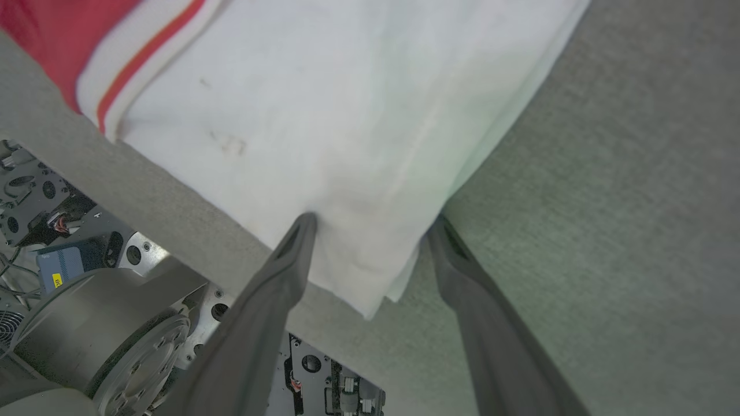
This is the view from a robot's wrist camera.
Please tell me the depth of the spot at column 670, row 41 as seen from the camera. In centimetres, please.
6.4 centimetres
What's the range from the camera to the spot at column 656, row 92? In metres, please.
0.068 metres
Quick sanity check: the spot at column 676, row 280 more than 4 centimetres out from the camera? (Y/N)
Y
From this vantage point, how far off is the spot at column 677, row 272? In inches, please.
3.2 inches
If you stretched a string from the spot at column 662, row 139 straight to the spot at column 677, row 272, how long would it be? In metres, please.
0.042 metres
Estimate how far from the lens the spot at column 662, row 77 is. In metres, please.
0.067 metres
